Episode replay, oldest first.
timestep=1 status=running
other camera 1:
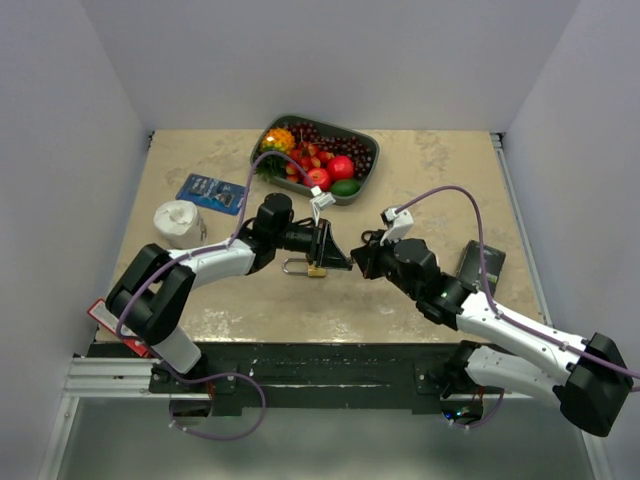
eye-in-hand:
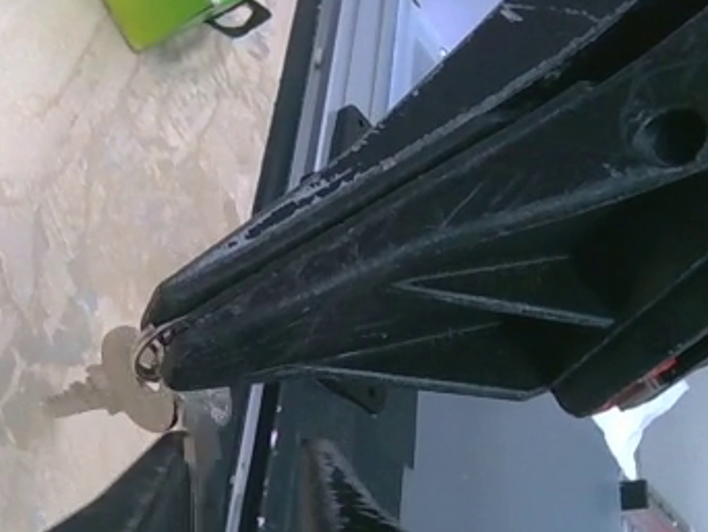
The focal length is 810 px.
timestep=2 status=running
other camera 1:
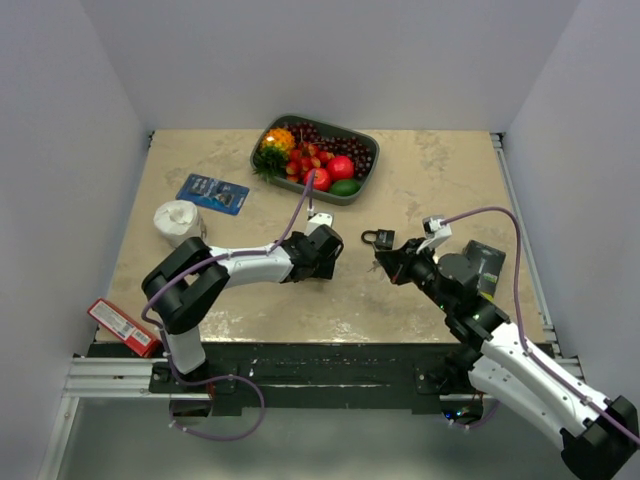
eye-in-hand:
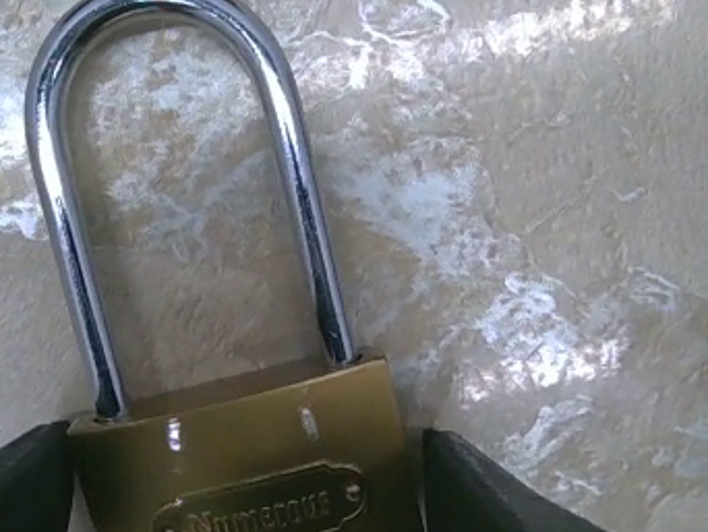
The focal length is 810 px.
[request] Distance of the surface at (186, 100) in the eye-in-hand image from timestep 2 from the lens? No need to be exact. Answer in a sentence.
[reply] From where the picture was taken, the surface at (186, 100) in the eye-in-hand image from timestep 2 is about 14 cm away.
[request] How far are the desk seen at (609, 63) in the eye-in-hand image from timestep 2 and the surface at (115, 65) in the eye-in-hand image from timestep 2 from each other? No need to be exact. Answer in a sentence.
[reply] Taking depth into account, the desk seen at (609, 63) in the eye-in-hand image from timestep 2 and the surface at (115, 65) in the eye-in-hand image from timestep 2 are 9 cm apart.
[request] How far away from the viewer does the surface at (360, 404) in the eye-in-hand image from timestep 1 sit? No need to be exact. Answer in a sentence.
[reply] The camera sees the surface at (360, 404) in the eye-in-hand image from timestep 1 at a depth of 45 cm.
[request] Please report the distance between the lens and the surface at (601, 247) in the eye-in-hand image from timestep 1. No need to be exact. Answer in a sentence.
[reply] The z-distance from the camera to the surface at (601, 247) in the eye-in-hand image from timestep 1 is 15 cm.
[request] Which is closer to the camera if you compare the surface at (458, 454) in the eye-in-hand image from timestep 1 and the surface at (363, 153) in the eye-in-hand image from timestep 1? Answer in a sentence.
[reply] Comparing the surface at (458, 454) in the eye-in-hand image from timestep 1 with the surface at (363, 153) in the eye-in-hand image from timestep 1, the nearer to the camera is the surface at (363, 153) in the eye-in-hand image from timestep 1.
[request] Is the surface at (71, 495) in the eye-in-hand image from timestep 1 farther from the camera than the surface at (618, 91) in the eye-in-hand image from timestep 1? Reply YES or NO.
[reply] YES.
